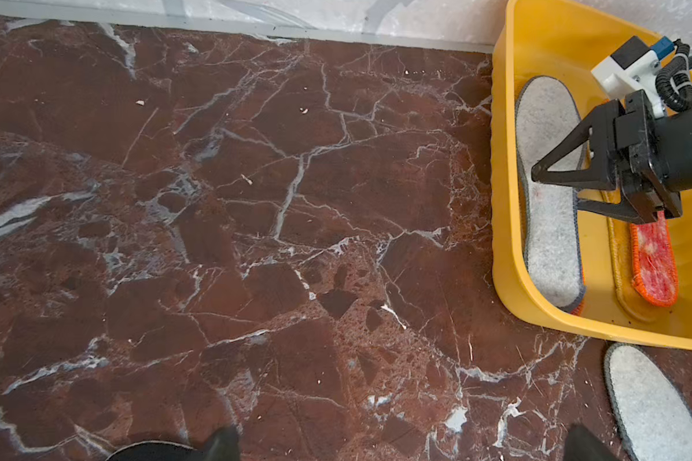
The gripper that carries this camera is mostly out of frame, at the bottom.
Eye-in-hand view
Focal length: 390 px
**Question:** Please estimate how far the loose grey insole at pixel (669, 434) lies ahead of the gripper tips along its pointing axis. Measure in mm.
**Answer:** 171mm.

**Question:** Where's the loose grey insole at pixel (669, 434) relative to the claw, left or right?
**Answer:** Right.

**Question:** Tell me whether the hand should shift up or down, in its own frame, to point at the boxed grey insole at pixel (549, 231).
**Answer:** Down.

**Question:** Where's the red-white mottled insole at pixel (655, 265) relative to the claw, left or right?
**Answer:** Right.

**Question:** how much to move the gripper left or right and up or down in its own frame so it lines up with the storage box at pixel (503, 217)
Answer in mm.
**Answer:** Right: 84mm, then down: 55mm.

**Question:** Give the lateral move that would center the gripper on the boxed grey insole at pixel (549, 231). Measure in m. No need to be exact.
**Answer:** Right: 0.14m.

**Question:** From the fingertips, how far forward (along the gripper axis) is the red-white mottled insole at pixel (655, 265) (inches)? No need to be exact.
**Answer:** 11in.

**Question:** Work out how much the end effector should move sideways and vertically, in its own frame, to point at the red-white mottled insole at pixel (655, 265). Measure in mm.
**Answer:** Right: 256mm, then down: 125mm.

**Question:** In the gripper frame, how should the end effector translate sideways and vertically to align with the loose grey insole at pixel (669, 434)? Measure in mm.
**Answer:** Right: 239mm, then down: 227mm.

